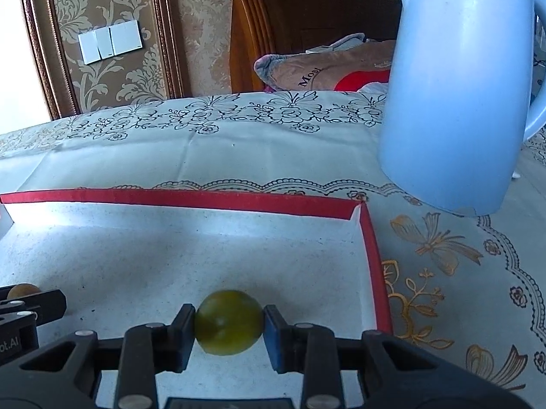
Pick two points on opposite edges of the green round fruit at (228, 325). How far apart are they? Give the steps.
True size ≈ 2.7 cm
Edge pixels: (228, 290), (228, 355)
Apparent size = 355 − 290 = 65 px
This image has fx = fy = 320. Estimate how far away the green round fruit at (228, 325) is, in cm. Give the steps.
Distance = focal length × true size ÷ apparent size = 320 × 2.7 ÷ 65 = 13.3 cm
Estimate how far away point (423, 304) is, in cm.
16.8
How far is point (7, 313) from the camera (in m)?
0.121
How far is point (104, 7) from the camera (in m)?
0.652
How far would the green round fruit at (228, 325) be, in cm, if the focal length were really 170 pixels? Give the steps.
Distance = focal length × true size ÷ apparent size = 170 × 2.7 ÷ 65 = 7.1 cm
